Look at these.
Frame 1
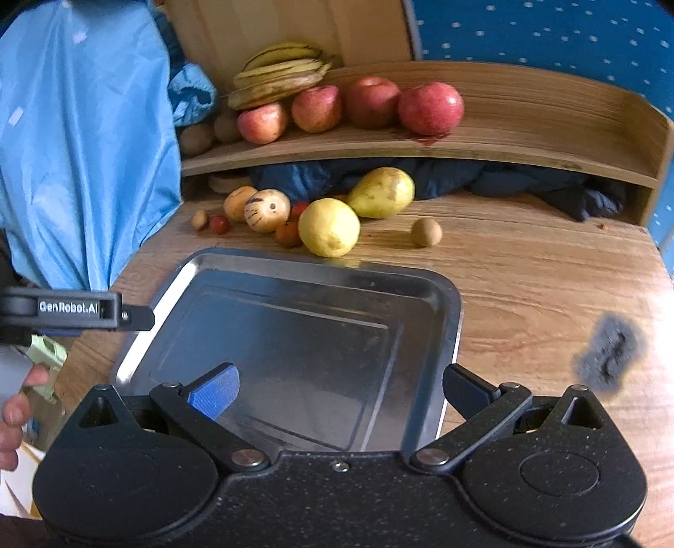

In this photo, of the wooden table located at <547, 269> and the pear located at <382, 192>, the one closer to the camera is the wooden table.
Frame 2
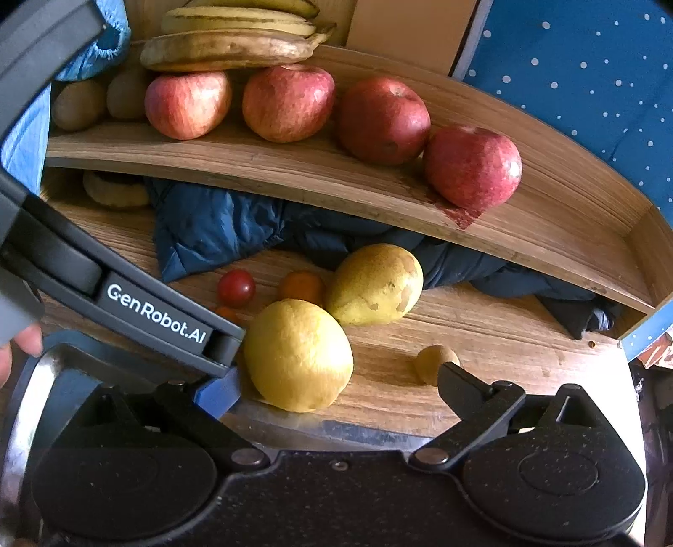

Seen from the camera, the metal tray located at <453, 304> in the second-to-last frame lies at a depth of 22cm.
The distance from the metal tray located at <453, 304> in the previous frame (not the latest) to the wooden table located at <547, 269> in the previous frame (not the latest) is 10cm.
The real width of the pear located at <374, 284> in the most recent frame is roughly 6cm.
